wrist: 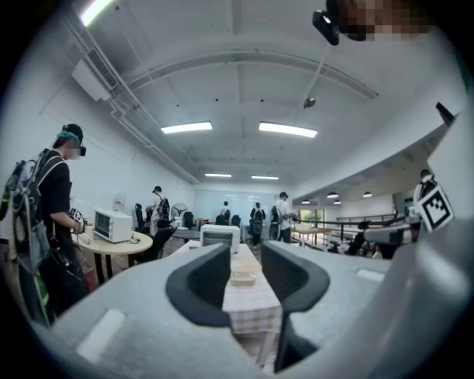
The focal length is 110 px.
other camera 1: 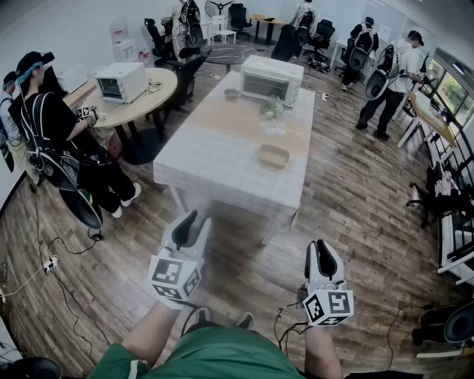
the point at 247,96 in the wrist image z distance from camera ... 7.1 feet
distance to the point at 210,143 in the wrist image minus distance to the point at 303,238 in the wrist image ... 4.7 feet
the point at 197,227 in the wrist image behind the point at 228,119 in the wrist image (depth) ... 7.5 feet
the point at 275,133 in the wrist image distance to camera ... 11.3 feet
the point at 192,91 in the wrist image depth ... 6.5 feet
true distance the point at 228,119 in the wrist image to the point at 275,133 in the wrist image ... 5.2 feet
